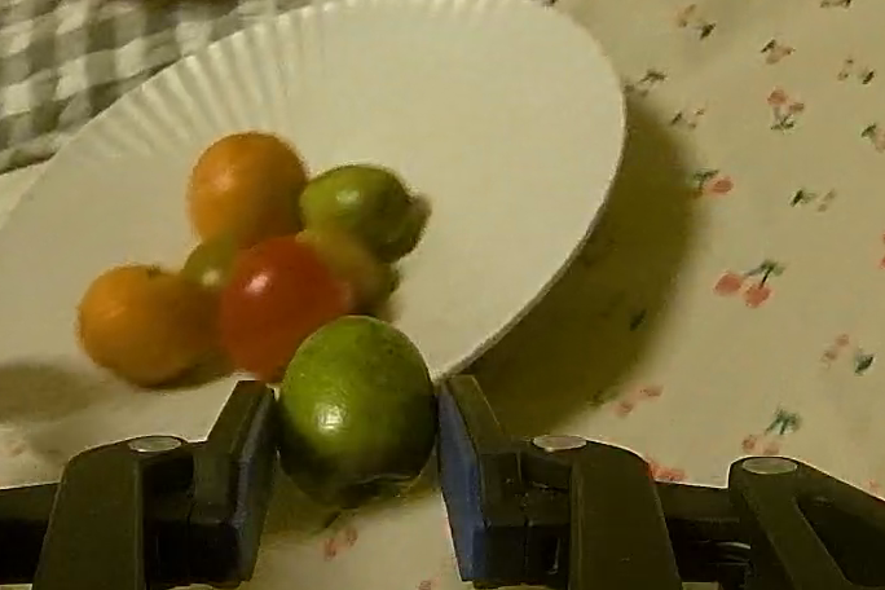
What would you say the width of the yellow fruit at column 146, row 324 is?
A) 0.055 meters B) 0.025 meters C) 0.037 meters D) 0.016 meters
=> C
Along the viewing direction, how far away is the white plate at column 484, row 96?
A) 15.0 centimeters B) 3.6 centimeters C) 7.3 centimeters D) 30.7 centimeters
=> D
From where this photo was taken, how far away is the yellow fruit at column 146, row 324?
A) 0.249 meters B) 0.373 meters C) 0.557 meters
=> A
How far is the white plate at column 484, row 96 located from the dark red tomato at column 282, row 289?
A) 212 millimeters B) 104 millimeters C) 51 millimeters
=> B
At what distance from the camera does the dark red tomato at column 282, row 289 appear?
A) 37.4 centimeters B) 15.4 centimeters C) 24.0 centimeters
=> C
